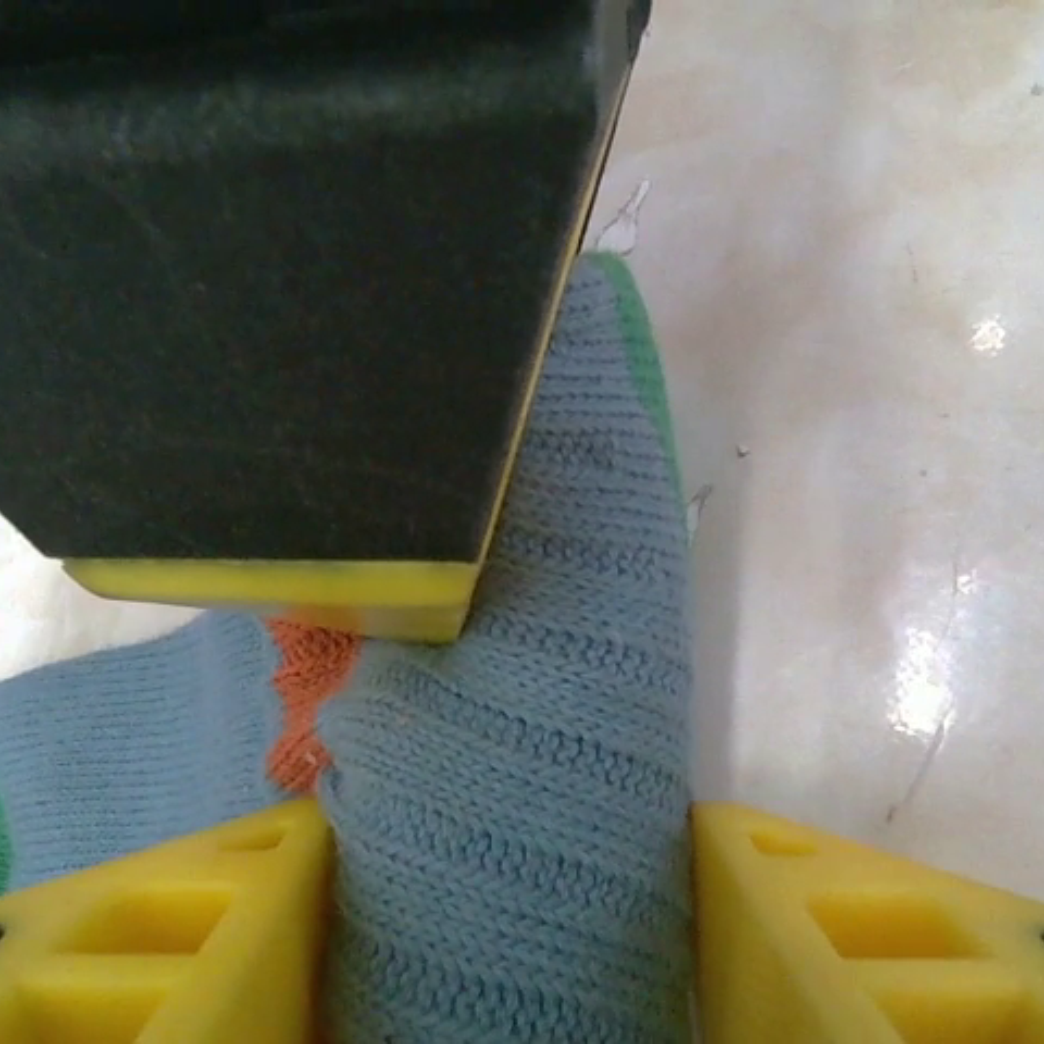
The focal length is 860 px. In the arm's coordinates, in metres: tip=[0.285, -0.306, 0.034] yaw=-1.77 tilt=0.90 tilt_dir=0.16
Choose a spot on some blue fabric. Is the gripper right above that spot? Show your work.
Blue fabric: at (505, 794)
Spot straight below the gripper: (519, 841)
Offset right in the image ≈ 0.005 m
Offset up in the image ≈ 0.004 m
Image right, in the arm's axes = (cos(yaw), sin(yaw)) = (cos(-1.77), sin(-1.77)) = (-0.198, -0.980)
Image up, in the arm's axes = (-sin(yaw), cos(yaw)) = (0.980, -0.198)
Move = offset right · image right + offset up · image up = 0.005 · (-0.198, -0.980) + 0.004 · (0.980, -0.198) = (0.003, -0.006) m
New position = tip + move = (0.285, -0.306) + (0.003, -0.006) = (0.288, -0.312) m
Length of the move = √(0.003² + (-0.006)²) = 0.007 m
Lined up (within 0.02 m)? 0.007 < 0.02, so yes
